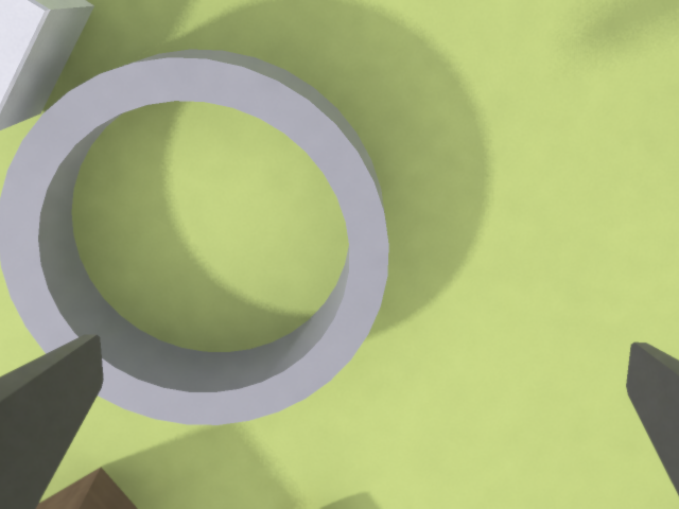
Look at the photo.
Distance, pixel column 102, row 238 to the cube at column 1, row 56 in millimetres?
They're about 61 mm apart.
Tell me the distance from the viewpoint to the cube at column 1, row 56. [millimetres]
I'd say 174 mm.
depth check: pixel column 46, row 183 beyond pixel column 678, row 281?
no
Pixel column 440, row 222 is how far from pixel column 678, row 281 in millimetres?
72 mm or so.
